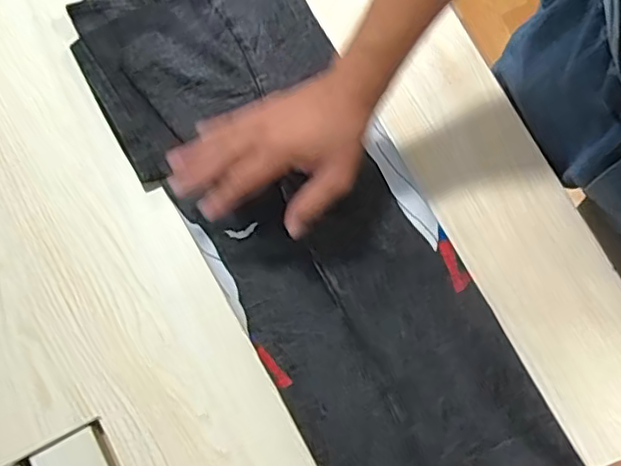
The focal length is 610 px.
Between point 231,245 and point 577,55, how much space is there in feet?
1.198

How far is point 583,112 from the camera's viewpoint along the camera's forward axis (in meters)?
0.534

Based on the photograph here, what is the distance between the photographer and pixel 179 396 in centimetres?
59.2

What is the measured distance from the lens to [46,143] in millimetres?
673

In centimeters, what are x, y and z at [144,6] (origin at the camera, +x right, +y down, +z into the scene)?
(-17.7, -24.3, 68.4)

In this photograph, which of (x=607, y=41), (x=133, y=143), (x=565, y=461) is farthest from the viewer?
(x=133, y=143)

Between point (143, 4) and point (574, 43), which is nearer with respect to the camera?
point (574, 43)

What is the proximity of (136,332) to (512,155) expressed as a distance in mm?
424

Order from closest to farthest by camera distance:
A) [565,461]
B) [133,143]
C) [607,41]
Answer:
[607,41] < [565,461] < [133,143]

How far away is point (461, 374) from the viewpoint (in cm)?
57.6

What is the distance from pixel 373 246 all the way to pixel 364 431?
7.09 inches

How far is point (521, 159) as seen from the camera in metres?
0.632

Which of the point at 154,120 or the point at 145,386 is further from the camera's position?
the point at 154,120

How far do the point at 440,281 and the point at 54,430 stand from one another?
400mm

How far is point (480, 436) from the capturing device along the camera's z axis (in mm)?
565

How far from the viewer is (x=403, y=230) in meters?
0.606

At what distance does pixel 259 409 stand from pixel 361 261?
177 mm

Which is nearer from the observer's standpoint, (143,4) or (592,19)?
(592,19)

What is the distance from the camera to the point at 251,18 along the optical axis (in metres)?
0.670

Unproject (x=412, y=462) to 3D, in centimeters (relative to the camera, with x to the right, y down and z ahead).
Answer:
(9.7, 21.8, 56.2)

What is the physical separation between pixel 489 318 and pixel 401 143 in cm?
20.7

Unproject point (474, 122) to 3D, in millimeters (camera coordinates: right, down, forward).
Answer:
(176, -118, 644)

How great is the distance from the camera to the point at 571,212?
62.0 centimetres
